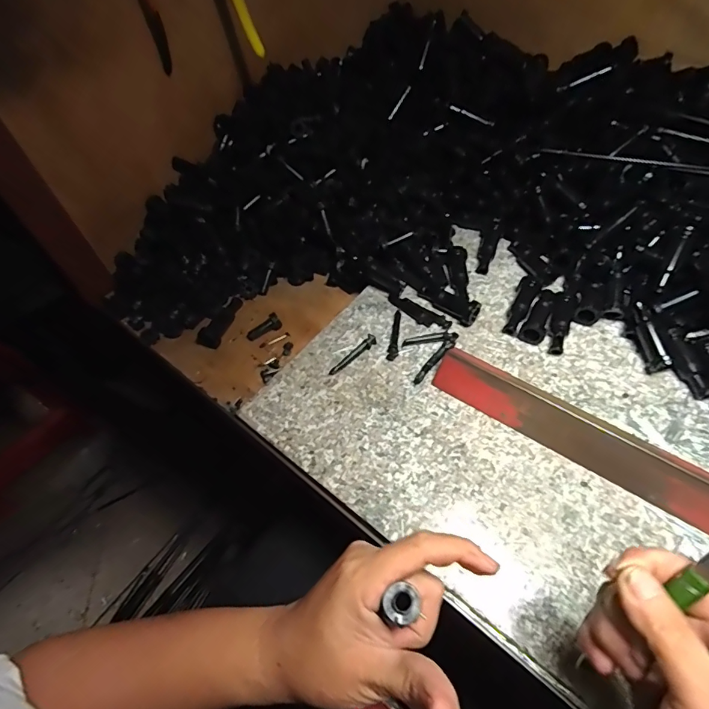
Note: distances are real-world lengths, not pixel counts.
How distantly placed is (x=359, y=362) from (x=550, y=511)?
208 millimetres

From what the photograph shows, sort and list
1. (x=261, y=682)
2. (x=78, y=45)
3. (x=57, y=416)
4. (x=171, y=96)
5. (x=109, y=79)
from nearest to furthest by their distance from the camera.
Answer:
(x=261, y=682) < (x=78, y=45) < (x=109, y=79) < (x=171, y=96) < (x=57, y=416)

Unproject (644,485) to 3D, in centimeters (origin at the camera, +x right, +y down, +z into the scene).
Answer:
(22.8, 10.3, 35.1)

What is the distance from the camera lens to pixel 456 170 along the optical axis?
551 millimetres

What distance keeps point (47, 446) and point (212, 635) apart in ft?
4.169

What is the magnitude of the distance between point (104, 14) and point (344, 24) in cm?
36.3

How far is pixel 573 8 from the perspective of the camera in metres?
0.546

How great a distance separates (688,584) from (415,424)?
8.62 inches

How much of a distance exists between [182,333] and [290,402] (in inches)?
6.85

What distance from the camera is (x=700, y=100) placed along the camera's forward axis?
0.486m

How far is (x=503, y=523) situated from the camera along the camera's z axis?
13.66 inches

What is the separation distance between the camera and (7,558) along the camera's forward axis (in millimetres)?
1163

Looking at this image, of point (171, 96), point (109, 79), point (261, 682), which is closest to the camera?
point (261, 682)

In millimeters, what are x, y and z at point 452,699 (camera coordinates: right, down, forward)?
(40, 143, 185)

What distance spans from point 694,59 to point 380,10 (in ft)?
1.380

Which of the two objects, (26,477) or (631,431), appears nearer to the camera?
(631,431)

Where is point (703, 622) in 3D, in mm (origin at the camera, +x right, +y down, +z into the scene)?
(164, 126, 210)

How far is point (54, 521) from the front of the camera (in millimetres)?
1202

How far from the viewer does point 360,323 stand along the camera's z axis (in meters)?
0.468

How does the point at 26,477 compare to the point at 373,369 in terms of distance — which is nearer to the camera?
the point at 373,369

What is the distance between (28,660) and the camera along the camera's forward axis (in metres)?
0.284

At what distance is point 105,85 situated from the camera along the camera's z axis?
0.400 meters

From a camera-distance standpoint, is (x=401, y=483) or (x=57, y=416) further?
(x=57, y=416)
